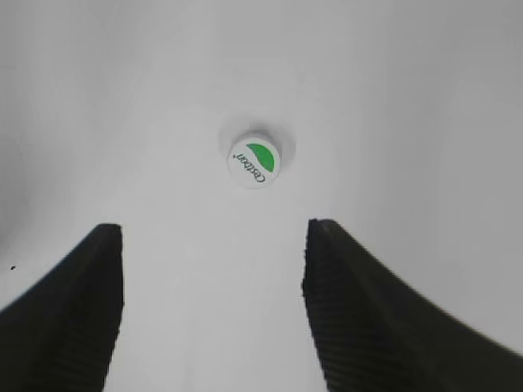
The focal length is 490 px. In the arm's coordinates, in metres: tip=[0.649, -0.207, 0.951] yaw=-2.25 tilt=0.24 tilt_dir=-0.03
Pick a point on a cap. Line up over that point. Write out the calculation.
Cap: at (254, 161)
Spot straight below the gripper: (251, 135)
Offset right in the image ≈ 0.003 m
Offset up in the image ≈ -0.016 m
Image right, in the arm's axes = (cos(yaw), sin(yaw)) = (cos(-2.25), sin(-2.25)) = (-0.628, -0.778)
Image up, in the arm's axes = (-sin(yaw), cos(yaw)) = (0.778, -0.628)
Move = offset right × image right + offset up × image up = 0.003 × (-0.628, -0.778) + (-0.016) × (0.778, -0.628) = (-0.014, 0.008) m
New position = tip + move = (0.649, -0.207) + (-0.014, 0.008) = (0.635, -0.199) m
Distance to move = √((-0.014)² + 0.008²) = 0.016 m
Lined up to begin with (within 0.02 m)? 0.016 < 0.02, so yes
